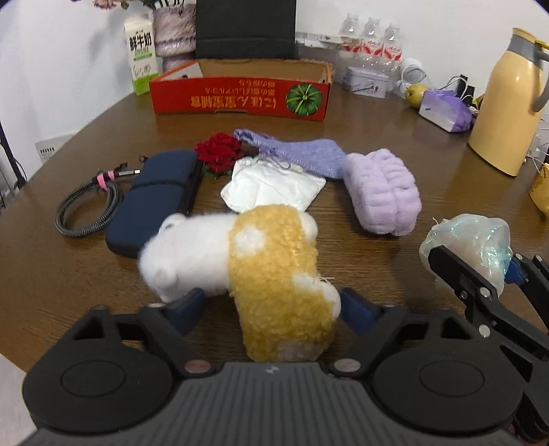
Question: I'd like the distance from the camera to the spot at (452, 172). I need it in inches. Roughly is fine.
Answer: 13 in

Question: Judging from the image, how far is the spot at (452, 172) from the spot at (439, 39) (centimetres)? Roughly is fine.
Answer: 57 cm

